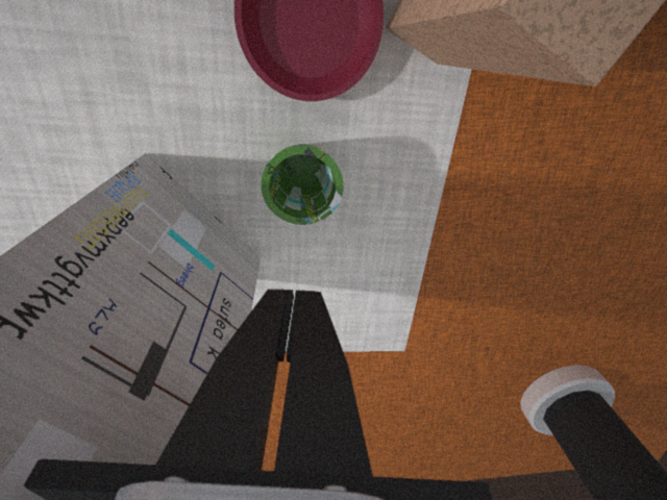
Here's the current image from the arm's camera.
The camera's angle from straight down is 30°.
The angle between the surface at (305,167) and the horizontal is 0°.
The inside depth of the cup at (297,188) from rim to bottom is 3.5 centimetres.
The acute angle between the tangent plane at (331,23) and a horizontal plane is 0°.
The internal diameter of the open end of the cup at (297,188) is 3.9 centimetres.
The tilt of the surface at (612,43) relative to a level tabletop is 0°.
